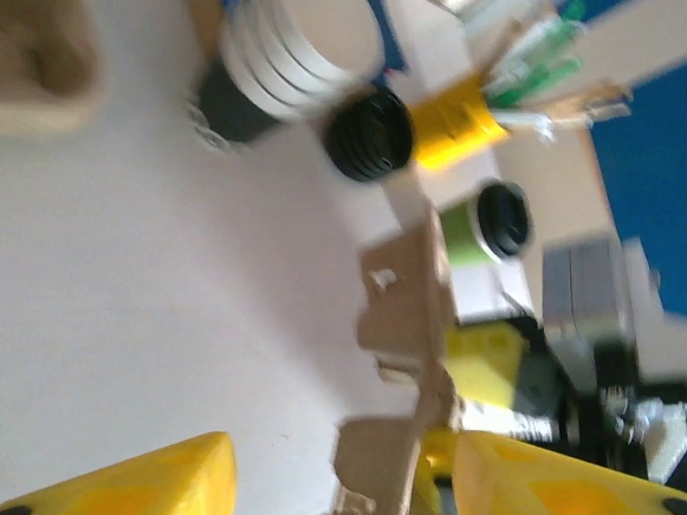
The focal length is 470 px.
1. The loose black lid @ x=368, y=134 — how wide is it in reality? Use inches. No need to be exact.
4 inches
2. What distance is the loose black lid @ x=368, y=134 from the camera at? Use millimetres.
458 millimetres
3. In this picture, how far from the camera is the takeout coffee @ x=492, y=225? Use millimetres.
475 millimetres
